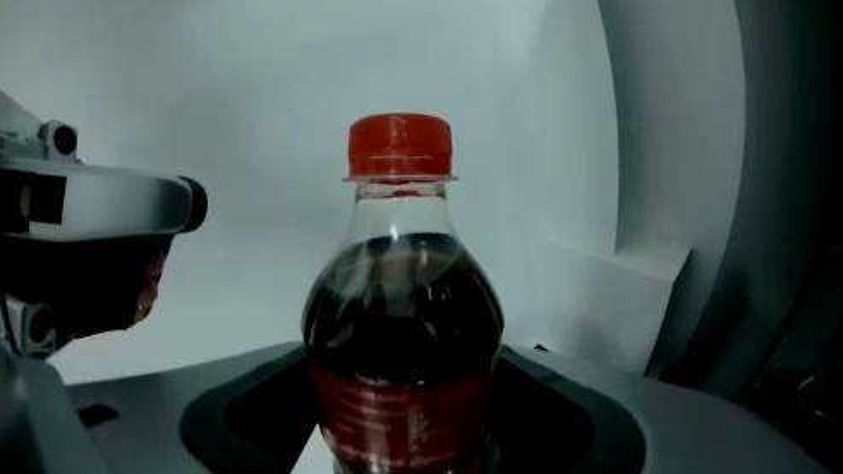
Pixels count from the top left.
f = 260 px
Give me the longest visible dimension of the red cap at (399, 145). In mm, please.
~27mm
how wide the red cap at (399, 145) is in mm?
~17mm
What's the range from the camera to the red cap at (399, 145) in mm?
~62mm
